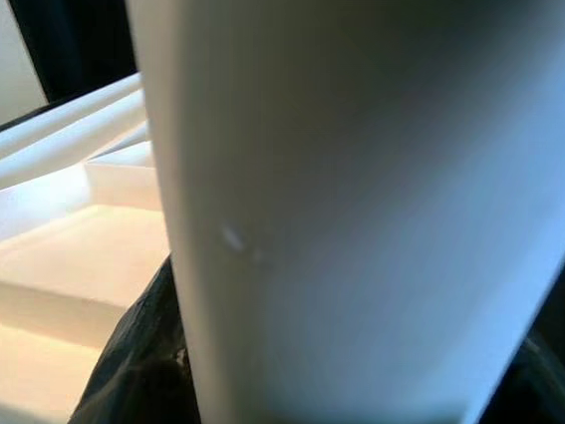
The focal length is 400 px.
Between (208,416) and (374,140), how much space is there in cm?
4.8

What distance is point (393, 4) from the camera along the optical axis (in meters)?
0.04

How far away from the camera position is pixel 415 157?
44 millimetres

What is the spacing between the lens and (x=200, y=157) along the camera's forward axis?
49 millimetres

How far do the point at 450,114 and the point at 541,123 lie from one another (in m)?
0.01

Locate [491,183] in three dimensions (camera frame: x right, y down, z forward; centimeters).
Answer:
(2.4, -0.3, 4.6)

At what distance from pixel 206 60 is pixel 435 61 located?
0.03 metres

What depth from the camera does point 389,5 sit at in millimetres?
38

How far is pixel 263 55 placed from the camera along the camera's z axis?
0.139ft

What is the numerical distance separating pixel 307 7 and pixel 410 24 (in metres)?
0.01

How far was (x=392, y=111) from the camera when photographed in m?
0.04

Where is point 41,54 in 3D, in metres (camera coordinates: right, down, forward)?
(-0.523, -0.341, 0.825)

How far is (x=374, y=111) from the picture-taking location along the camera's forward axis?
4.2 cm

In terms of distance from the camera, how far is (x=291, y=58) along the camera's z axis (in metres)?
0.04

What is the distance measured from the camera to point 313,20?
0.04m

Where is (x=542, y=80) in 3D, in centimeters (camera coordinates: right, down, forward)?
(2.8, -1.4, 4.2)
